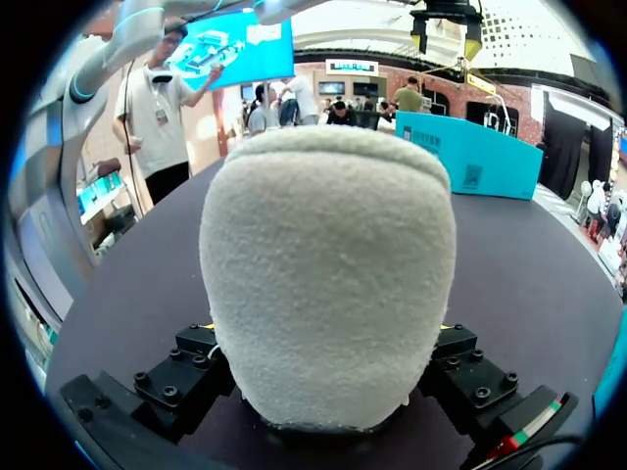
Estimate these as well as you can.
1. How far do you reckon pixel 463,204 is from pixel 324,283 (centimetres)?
around 34.8 centimetres
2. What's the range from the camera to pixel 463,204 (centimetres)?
around 29.2 centimetres
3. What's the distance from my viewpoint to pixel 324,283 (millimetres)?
around 44 millimetres
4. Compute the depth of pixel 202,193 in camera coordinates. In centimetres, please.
around 37.5 centimetres
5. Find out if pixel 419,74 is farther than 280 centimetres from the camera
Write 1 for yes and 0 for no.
1
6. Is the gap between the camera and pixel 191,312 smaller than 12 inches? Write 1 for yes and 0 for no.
1
